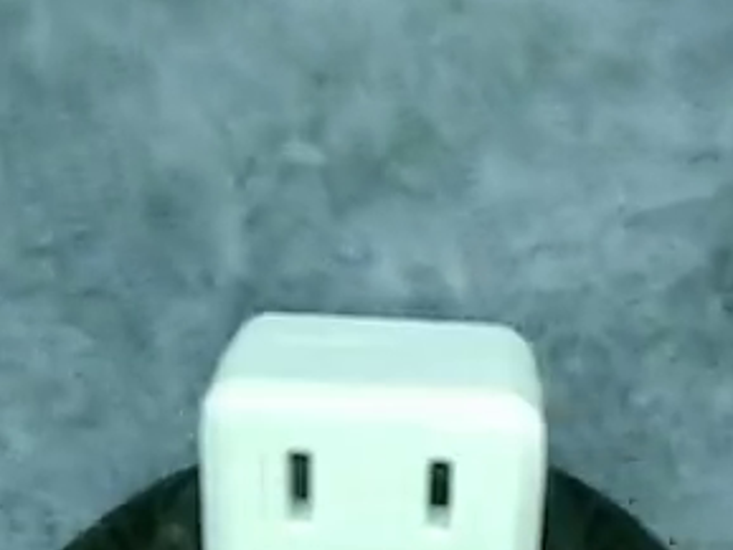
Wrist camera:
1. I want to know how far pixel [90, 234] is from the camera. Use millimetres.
126 millimetres.
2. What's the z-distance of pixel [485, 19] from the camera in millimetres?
114 millimetres.
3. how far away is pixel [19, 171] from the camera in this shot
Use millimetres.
125 millimetres.
